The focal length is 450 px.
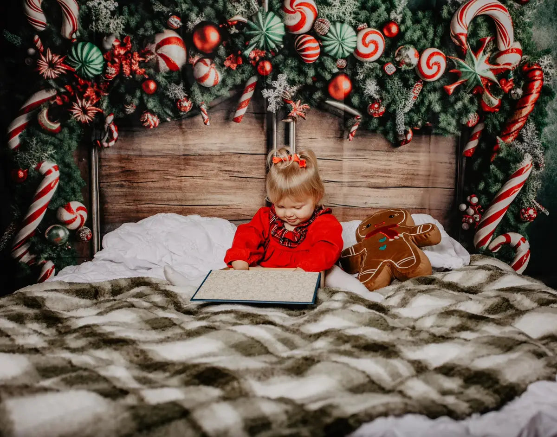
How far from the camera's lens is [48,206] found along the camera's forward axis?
2.47 m

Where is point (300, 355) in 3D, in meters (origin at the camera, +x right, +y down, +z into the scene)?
(0.06, 0.34, 1.12)

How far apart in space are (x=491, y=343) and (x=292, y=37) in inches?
73.5

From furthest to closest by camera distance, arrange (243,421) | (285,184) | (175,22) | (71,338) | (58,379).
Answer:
(175,22) > (285,184) > (71,338) > (58,379) > (243,421)

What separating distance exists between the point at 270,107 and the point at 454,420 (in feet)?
6.31

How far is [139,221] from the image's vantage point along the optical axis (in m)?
2.46

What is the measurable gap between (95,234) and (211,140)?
0.86 meters

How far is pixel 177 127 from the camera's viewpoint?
2510mm

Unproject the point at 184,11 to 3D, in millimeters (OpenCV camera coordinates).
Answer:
(-491, -1085, 2354)

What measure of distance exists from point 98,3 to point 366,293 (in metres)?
2.03

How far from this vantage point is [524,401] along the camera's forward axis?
94cm

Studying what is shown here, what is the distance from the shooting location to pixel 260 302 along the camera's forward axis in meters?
1.46

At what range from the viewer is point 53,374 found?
3.29 feet

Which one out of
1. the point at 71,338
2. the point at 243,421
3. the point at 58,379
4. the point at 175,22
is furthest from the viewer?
the point at 175,22

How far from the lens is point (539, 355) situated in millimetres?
1065

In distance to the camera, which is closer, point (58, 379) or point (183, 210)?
point (58, 379)

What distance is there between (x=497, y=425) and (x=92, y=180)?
7.61 feet

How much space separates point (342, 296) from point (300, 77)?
4.44 ft

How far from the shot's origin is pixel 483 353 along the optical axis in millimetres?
1087

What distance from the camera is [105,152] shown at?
2523 millimetres

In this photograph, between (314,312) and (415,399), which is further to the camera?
(314,312)

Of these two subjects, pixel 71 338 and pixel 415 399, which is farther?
pixel 71 338

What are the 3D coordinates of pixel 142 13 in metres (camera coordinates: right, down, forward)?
(-0.72, -1.08, 2.36)
